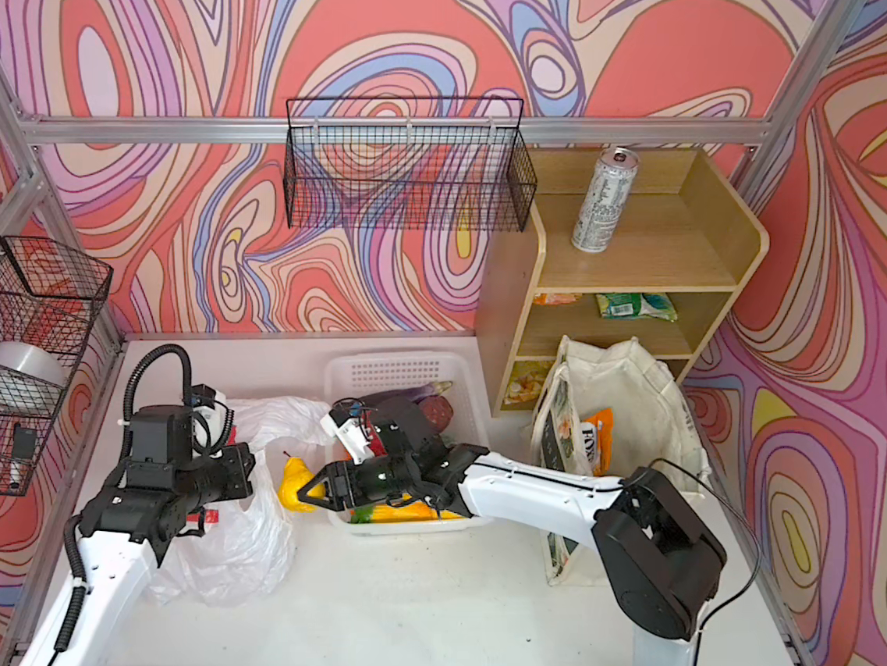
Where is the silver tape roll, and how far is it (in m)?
(31, 358), 0.749 m
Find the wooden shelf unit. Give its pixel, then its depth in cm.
(533, 291), 86.4 cm
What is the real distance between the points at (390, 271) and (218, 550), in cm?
67.4
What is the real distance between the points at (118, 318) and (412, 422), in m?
0.81
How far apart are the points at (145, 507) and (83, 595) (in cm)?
9.8
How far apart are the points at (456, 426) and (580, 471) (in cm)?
34.1
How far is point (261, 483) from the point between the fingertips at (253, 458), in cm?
4.2
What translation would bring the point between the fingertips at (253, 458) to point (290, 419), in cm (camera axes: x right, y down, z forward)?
4.8, -5.3, 3.7
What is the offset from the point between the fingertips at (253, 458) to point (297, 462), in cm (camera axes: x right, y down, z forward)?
5.6, 1.3, 6.0
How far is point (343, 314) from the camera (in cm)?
125.2
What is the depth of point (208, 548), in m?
0.73
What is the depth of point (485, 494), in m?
0.64
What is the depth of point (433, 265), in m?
1.17
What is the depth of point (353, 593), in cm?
88.1
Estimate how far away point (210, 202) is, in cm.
104.6
